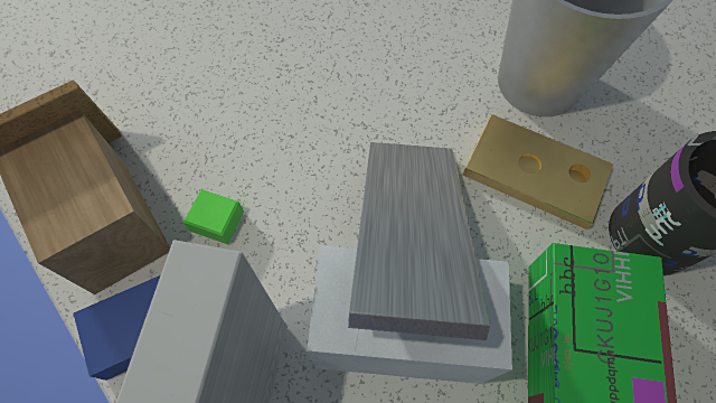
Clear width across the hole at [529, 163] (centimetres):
1.5 centimetres
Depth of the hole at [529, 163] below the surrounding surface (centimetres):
0.3 centimetres
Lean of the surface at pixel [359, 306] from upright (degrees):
55°
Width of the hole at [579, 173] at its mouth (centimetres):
1.4 centimetres
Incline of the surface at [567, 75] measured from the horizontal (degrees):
83°
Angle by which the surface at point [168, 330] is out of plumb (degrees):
90°
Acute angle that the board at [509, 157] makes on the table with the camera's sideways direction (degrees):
27°
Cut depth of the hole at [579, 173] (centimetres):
0.8 centimetres
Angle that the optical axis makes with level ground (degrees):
65°
